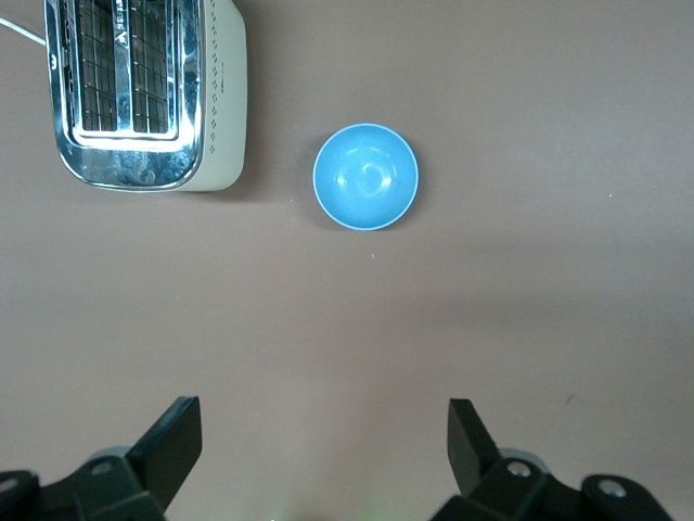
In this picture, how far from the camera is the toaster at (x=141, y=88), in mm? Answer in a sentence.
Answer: Seen from the camera, the toaster at (x=141, y=88) lies at a depth of 415 mm.
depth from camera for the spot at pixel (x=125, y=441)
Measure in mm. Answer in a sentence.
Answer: Seen from the camera, the spot at pixel (x=125, y=441) lies at a depth of 658 mm.
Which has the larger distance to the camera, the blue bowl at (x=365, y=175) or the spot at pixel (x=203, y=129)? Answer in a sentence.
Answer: Ranking the blue bowl at (x=365, y=175) and the spot at pixel (x=203, y=129) by depth, the farther comes out as the blue bowl at (x=365, y=175).
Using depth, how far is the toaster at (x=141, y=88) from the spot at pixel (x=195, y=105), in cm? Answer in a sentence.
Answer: From the toaster at (x=141, y=88) to the spot at pixel (x=195, y=105) it is 6.1 cm.
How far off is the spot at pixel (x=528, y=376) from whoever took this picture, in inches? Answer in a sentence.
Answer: The spot at pixel (x=528, y=376) has a depth from the camera of 24.4 in.
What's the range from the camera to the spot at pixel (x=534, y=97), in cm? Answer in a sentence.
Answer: From the lens, the spot at pixel (x=534, y=97) is about 55.8 cm away.
